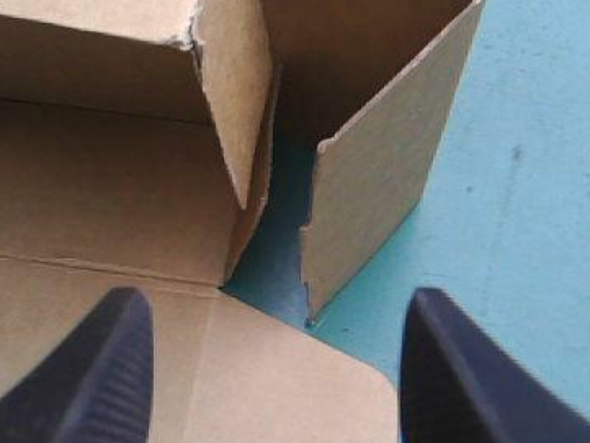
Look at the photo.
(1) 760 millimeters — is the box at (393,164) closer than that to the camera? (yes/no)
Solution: Yes
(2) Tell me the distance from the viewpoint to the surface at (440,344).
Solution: 10.2 centimeters
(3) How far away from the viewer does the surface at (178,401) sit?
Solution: 40.4 centimeters
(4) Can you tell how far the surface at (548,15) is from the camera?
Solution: 51.0 centimeters
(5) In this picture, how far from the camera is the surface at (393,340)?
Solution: 42.0 centimeters
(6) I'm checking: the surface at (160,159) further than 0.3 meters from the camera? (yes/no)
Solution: Yes
